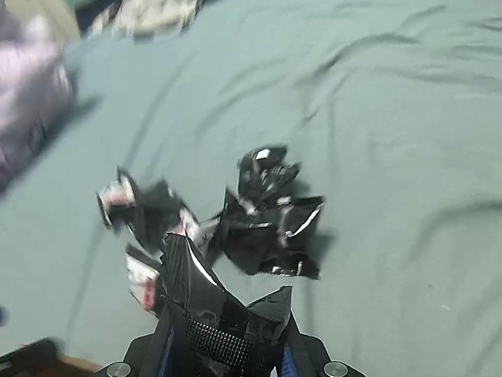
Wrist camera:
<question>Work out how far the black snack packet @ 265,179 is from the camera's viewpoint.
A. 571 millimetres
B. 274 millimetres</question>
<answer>B. 274 millimetres</answer>
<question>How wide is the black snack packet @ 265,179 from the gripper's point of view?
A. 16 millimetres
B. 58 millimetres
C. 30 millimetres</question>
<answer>B. 58 millimetres</answer>
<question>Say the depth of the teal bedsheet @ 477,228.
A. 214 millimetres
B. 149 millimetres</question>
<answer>A. 214 millimetres</answer>
